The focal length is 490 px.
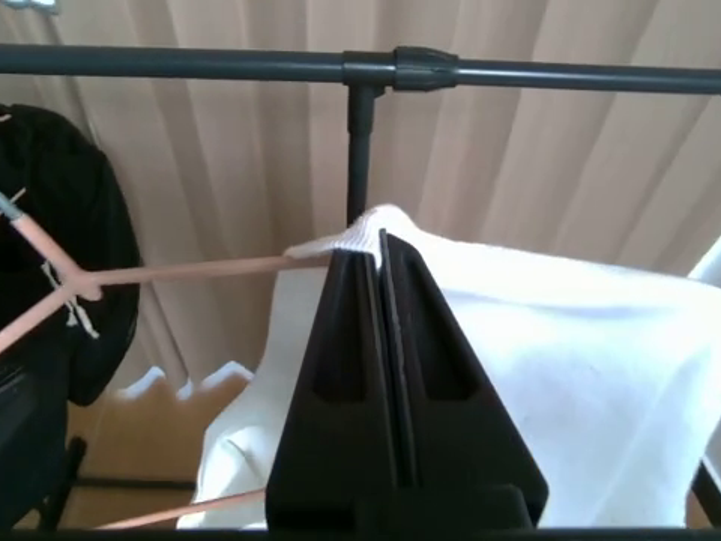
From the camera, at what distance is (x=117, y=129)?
91.0 cm

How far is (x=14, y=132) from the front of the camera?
526mm

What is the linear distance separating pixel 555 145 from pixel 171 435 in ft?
4.13

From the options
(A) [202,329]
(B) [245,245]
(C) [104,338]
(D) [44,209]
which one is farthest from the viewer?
(A) [202,329]

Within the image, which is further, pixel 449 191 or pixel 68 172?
pixel 449 191

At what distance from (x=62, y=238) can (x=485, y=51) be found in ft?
2.44

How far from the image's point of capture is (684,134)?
1.03 meters

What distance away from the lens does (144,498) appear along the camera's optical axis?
1273 millimetres

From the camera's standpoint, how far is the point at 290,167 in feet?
3.31

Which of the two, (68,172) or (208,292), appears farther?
(208,292)

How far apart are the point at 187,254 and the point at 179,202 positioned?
14.8 cm

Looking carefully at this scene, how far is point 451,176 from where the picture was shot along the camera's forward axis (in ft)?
3.52

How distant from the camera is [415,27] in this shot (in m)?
0.84

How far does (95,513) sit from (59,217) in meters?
1.01

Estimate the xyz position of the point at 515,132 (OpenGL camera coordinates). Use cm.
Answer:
(30.8, 27.3, -99.4)

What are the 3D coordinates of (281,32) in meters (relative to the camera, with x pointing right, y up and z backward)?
(-0.135, 0.404, -0.828)

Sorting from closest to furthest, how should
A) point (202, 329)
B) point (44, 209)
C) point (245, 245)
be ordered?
1. point (44, 209)
2. point (245, 245)
3. point (202, 329)

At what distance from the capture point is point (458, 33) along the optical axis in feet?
2.79

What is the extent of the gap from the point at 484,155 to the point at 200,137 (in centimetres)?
57.1

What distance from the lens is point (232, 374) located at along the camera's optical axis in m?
1.55

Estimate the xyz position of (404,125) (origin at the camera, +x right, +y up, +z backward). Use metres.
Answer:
(0.085, 0.283, -0.968)

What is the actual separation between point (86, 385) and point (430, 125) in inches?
30.34

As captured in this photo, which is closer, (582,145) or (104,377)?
(104,377)
